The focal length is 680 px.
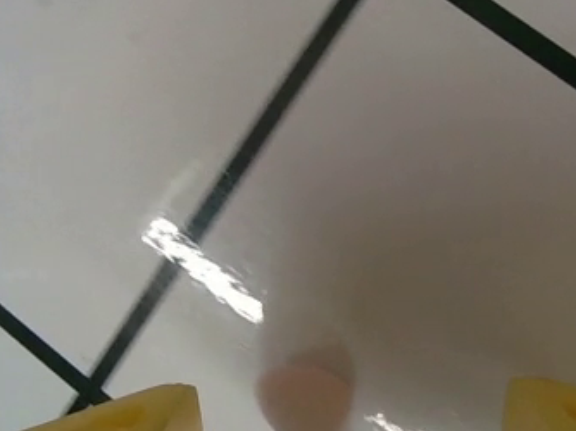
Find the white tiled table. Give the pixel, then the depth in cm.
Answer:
(43, 56), 12.8 cm

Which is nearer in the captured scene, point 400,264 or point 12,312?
point 400,264

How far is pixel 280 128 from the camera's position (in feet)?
0.38

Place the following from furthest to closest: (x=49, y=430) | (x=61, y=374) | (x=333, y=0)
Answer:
1. (x=61, y=374)
2. (x=333, y=0)
3. (x=49, y=430)

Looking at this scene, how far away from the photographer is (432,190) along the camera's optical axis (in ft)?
0.36

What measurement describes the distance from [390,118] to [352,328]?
0.04 m

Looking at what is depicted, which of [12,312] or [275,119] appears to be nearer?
[275,119]

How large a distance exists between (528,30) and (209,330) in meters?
0.08

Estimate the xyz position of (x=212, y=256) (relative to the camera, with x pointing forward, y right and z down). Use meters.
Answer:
(0.125, -0.013, 0.007)

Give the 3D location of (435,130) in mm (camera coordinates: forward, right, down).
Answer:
(109, 24, -14)

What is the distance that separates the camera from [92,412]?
3.35 inches

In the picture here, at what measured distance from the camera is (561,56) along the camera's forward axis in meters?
0.10

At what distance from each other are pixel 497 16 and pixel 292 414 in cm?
7.7

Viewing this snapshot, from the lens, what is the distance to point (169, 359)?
13.1 cm

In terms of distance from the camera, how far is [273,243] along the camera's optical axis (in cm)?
12.1

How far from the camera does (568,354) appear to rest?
10.9cm

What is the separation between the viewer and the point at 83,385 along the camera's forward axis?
13.8cm

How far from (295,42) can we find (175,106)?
2.5 centimetres
